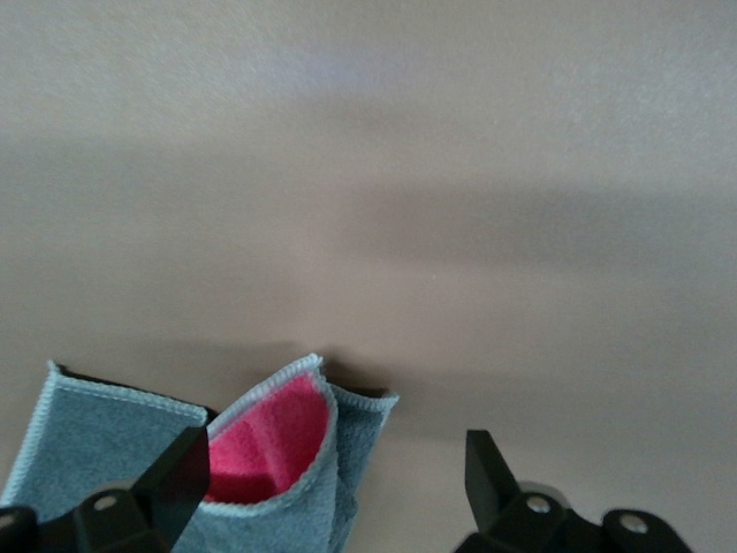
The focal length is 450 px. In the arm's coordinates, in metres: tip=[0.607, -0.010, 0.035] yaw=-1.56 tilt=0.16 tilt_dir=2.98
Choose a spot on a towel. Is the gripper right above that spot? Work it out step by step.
Towel: pixel (293, 444)
Where the gripper would land: (347, 400)
Offset right in the picture ≈ -0.019 m
Offset up in the picture ≈ -0.003 m
Picture right, in the arm's axes = (cos(yaw), sin(yaw)) = (cos(-1.56), sin(-1.56)) = (0.011, -1.000)
Picture up, in the arm's axes = (-sin(yaw), cos(yaw)) = (1.000, 0.011)
Move = offset right × picture right + offset up × picture up = -0.019 × (0.011, -1.000) + (-0.003) × (1.000, 0.011) = (-0.003, 0.019) m
New position = tip + move = (0.607, -0.010) + (-0.003, 0.019) = (0.604, 0.009) m
Length of the move = √((-0.003)² + 0.019²) = 0.019 m
Lined up (within 0.02 m)? 0.019 < 0.02, so yes
